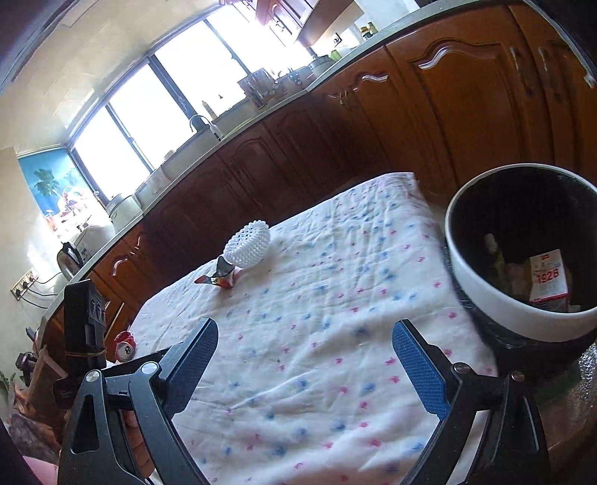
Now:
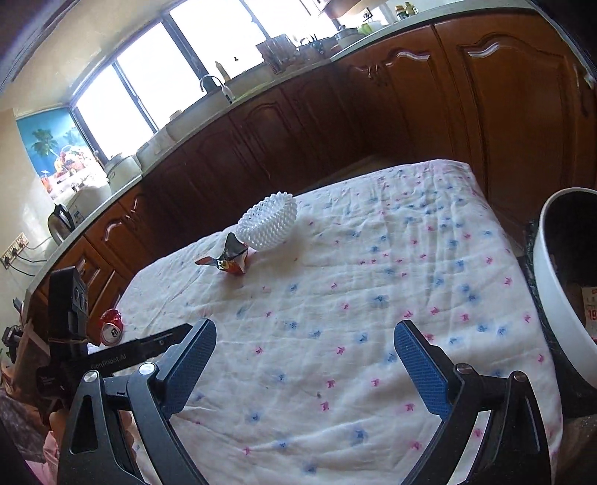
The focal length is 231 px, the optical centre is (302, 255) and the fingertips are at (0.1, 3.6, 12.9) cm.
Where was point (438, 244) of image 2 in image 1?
[370, 242]
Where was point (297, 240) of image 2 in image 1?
[271, 257]
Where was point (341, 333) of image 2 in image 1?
[295, 315]
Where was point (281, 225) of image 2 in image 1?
[257, 246]
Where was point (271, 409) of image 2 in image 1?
[246, 376]
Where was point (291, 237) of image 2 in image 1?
[267, 255]
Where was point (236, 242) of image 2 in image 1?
[225, 263]
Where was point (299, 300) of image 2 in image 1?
[269, 298]
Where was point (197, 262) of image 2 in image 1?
[196, 281]
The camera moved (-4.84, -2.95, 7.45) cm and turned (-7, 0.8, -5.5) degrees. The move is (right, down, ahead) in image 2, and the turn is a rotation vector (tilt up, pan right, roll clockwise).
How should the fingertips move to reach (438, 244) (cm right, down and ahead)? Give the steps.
Same point in image 1: (370, 242)
Lens distortion: too large to triangulate
Depth by eye ≈ 18.9 cm
Right of the camera ≈ 12.6 cm
Down from the camera ≈ -1.0 cm
From the fingertips = (right, down, depth) − fingertips = (12.6, -1.0, 18.9) − (0.1, 3.6, 12.9) = (12.5, -4.6, 6.0) cm
Between the fingers? no
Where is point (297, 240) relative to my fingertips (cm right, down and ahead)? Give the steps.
Same point in image 1: (271, 257)
Lens distortion: small
With the camera's turn undone = (271, 257) rotated by (7, -0.8, 5.5) degrees = (269, 226)
Parallax in x = 269 − 297 = -28 px
Pixels from centre = 269 − 302 = -33 px
Depth = (focal length × move right − pixels from centre × move ahead) / parallax = (231 × (-4.84) − (-33) × 7.45) / (-28) = (-1118.04 − (-245.85)) / (-28) = -872.19 / (-28) = 31.1 cm
Right of the camera = (x − centre x) × depth / focal length = (297 − 302) × 31.1 / 231 = -0.7 cm
Down from the camera = (y − centre y) × depth / focal length = (240 − 255) × 31.1 / 231 = -2.0 cm
From the fingertips = (right, down, depth) − fingertips = (-0.7, -2.0, 31.1) − (0.1, 3.6, 12.9) = (-0.8, -5.6, 18.2) cm
Between the fingers? no
